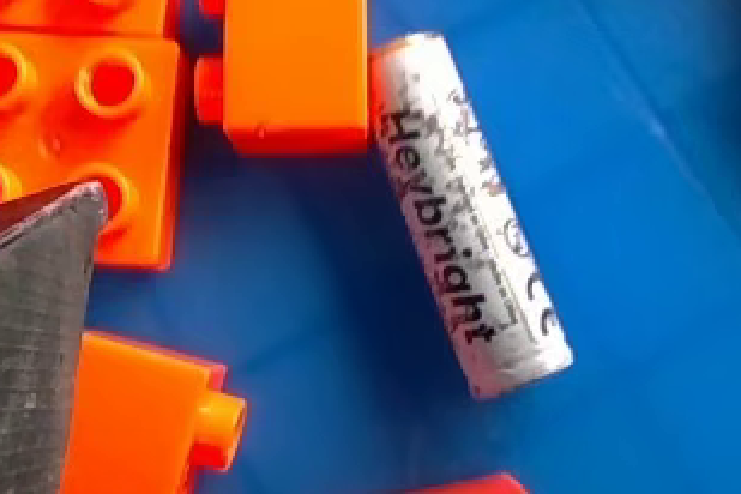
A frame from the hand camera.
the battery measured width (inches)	0.5
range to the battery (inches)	4.5
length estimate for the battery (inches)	1.8
